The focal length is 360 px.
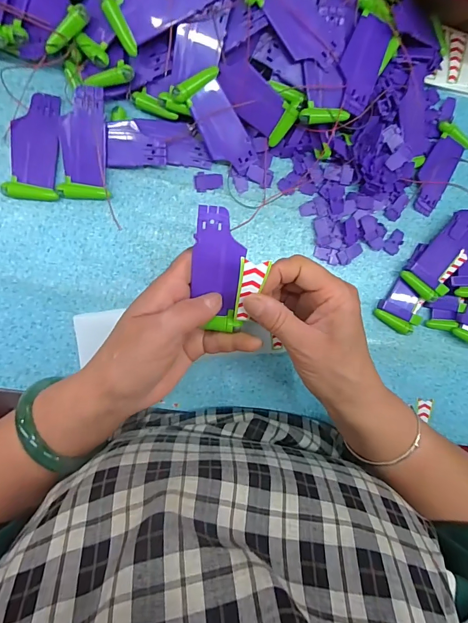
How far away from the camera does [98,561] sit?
19.7 centimetres

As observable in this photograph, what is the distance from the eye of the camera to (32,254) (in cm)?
32.2

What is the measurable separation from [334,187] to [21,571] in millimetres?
352

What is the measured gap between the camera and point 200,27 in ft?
0.903

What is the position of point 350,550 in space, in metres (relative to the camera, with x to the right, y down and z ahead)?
(0.067, 0.135, 0.213)

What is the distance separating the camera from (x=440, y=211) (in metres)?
0.360

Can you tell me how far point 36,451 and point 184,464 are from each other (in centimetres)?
10.1

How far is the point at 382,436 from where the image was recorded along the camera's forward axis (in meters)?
0.258

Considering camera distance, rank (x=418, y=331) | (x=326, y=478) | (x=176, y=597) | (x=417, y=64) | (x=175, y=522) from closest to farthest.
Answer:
1. (x=176, y=597)
2. (x=175, y=522)
3. (x=326, y=478)
4. (x=417, y=64)
5. (x=418, y=331)

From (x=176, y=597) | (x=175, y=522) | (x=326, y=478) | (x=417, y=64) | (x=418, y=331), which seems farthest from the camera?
(x=418, y=331)

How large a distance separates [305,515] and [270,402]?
0.474ft

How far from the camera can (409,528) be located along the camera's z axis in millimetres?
240

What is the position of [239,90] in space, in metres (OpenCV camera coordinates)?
(0.005, -0.189, 0.295)

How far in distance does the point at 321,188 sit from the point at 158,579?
31.6cm

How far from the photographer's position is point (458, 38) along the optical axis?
0.332 meters

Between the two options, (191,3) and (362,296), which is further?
(362,296)

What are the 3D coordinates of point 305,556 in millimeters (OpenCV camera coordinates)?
(41, 137, 212)

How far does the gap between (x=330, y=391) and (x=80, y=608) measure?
175 mm

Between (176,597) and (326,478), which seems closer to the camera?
(176,597)

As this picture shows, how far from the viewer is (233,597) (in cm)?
17.5

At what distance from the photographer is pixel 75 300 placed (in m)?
0.332

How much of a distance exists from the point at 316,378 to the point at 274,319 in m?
0.050

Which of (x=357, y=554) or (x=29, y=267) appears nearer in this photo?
(x=357, y=554)
